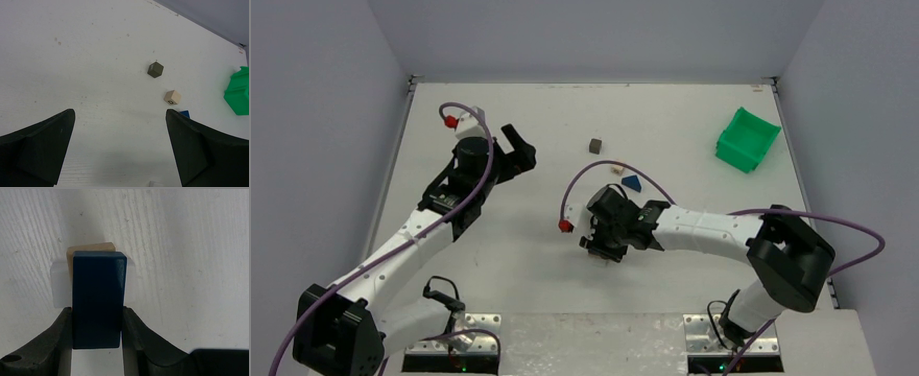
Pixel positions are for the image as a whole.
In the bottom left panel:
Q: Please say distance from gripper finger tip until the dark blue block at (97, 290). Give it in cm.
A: About 2.1 cm from the dark blue block at (97, 290).
